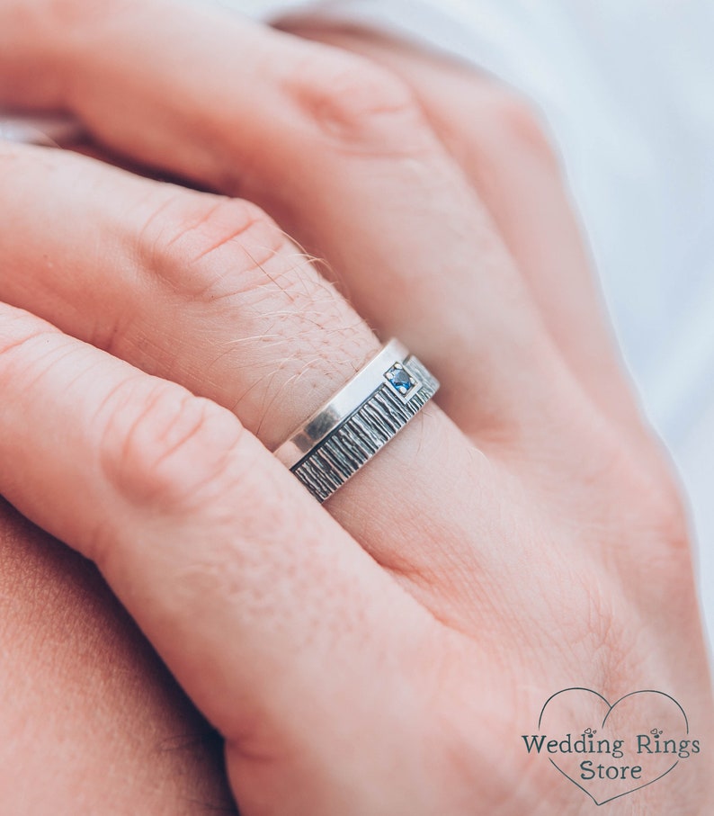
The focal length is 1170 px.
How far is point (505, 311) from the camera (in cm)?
15.3
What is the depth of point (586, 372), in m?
0.174
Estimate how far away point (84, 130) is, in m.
0.161
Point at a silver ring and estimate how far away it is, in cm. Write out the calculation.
Location: (359, 421)
Edges: (298, 477), (418, 362)
Size in pixels = sqrt((418 - 298)**2 + (477 - 362)**2) = 166 px
Real size ~ 1.9 cm
Depth = focal length * real size / size in pixels = 1170 * 1.9 / 166 = 13.4 cm
